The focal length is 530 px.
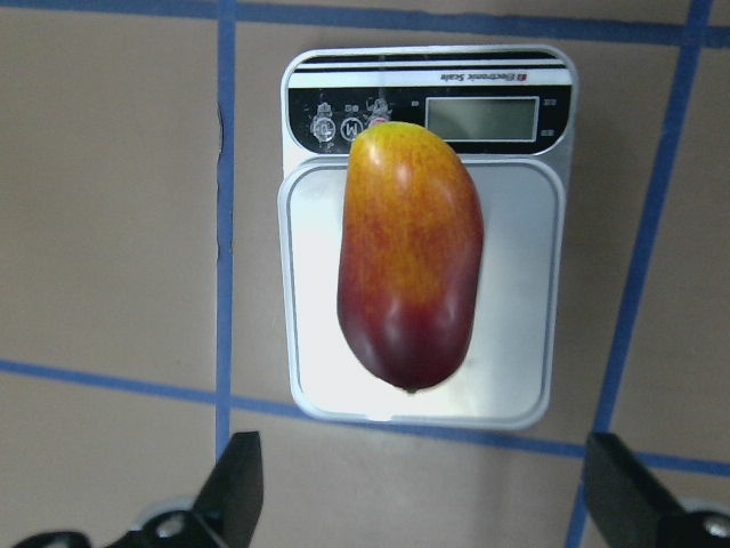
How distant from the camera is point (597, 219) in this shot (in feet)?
0.95

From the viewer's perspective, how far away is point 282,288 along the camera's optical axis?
0.32 meters

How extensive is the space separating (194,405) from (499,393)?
19.7 centimetres

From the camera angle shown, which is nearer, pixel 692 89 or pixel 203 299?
pixel 692 89

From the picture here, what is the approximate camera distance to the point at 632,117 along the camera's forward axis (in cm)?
27.5

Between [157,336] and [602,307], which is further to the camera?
[157,336]

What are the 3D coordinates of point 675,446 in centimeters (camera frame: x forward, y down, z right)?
(31.5, 10.2, 18.4)

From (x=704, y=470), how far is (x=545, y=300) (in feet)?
0.52

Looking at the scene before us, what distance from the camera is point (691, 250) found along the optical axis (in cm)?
28.8

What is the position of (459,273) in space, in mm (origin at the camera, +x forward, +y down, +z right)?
(211, -1, 36)

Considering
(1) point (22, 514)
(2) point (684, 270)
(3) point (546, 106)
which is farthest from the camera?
(1) point (22, 514)

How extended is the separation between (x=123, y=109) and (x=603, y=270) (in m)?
0.29

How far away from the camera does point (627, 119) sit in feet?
0.90

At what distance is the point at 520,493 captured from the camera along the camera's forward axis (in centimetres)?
33.5

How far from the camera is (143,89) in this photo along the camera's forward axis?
303 millimetres

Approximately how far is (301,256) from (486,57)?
0.438 feet

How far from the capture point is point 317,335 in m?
0.29

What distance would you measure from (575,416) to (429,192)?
19.0 cm

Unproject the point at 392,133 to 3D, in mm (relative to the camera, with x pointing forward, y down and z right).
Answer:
(218, -59, 10)

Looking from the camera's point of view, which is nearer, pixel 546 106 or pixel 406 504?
pixel 546 106

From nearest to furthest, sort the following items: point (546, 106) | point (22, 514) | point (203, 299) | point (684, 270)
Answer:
point (546, 106) < point (684, 270) < point (203, 299) < point (22, 514)

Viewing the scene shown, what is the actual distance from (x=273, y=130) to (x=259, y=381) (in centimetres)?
15.6

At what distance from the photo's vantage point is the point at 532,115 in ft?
0.84
